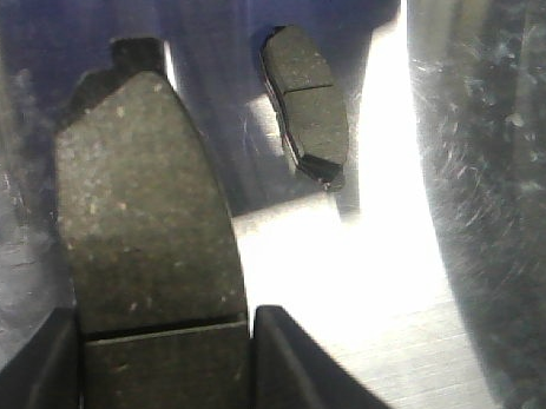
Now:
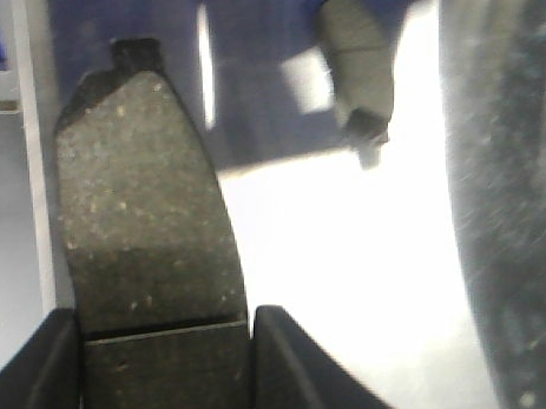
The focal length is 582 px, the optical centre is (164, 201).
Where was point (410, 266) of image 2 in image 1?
[373, 322]
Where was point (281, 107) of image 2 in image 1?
[231, 155]
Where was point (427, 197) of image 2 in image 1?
[387, 243]
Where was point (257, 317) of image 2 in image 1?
on the gripper
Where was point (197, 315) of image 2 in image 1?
moved
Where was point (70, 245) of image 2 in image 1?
moved
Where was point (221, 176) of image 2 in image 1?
hidden
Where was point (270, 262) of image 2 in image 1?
hidden
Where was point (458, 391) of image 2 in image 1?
out of view
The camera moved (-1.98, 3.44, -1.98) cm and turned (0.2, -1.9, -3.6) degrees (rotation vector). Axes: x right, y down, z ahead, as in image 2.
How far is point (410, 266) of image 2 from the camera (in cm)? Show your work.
Same point in image 1: (373, 322)
Lens distortion: small
With the camera's turn undone = (373, 322) rotated by (-0.2, 1.9, 3.6) degrees = (387, 339)
Disparity in y = 339 - 266 = 73 px
Pixels from centre = 339 - 201 = 138 px
Depth = (focal length × move down - pixels from centre × move ahead) / disparity = (582 × 3.44 - 138 × (-1.98)) / 73 = (2002.08 - (-273.24)) / 73 = 2275.32 / 73 = 31.2 cm
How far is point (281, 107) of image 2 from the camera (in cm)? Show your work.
Same point in image 1: (231, 155)
Lens distortion: small
With the camera's turn undone = (231, 155) rotated by (-0.2, 1.9, 3.6) degrees = (253, 162)
Disparity in y = 162 - 107 = 55 px
Pixels from centre = 162 - 201 = -39 px
Depth = (focal length × move down - pixels from centre × move ahead) / disparity = (582 × 3.44 - (-39) × (-1.98)) / 55 = (2002.08 - 77.22) / 55 = 1924.86 / 55 = 35.0 cm
